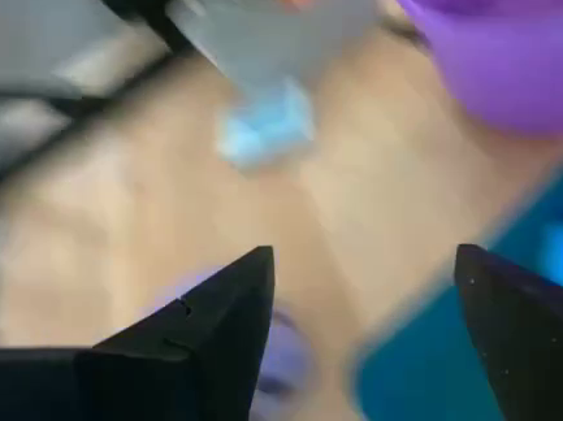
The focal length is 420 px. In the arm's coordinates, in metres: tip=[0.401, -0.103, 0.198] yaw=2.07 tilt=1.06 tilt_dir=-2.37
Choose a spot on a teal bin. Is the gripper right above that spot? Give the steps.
Teal bin: at (420, 376)
Spot straight below the gripper: (476, 390)
Gap right in the picture ≈ -0.031 m
Gap up in the picture ≈ 0.011 m
Picture right, in the arm's axes = (cos(yaw), sin(yaw)) = (cos(2.07), sin(2.07)) = (-0.479, 0.878)
Picture up, in the arm's axes = (-sin(yaw), cos(yaw)) = (-0.878, -0.479)
Move = gap right × picture right + gap up × picture up = -0.031 × (-0.479, 0.878) + 0.011 × (-0.878, -0.479) = (0.005, -0.032) m
New position = tip + move = (0.401, -0.103) + (0.005, -0.032) = (0.406, -0.135) m
Length of the move = √(0.005² + (-0.032)²) = 0.032 m
Lined up (within 0.02 m)? 0.032 ≥ 0.02, so no
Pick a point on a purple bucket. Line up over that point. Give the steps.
Purple bucket: at (548, 26)
Spot straight below the gripper: (476, 390)
Gap right in the picture ≈ 0.080 m
Gap up in the picture ≈ 0.130 m
Picture right, in the arm's axes = (cos(yaw), sin(yaw)) = (cos(2.07), sin(2.07)) = (-0.479, 0.878)
Picture up, in the arm's axes = (-sin(yaw), cos(yaw)) = (-0.878, -0.479)
Move = gap right × picture right + gap up × picture up = 0.080 × (-0.479, 0.878) + 0.130 × (-0.878, -0.479) = (-0.152, 0.008) m
New position = tip + move = (0.401, -0.103) + (-0.152, 0.008) = (0.249, -0.095) m
Length of the move = √((-0.152)² + 0.008²) = 0.152 m
Lined up before the move (within 0.02 m)? 0.152 ≥ 0.02, so no
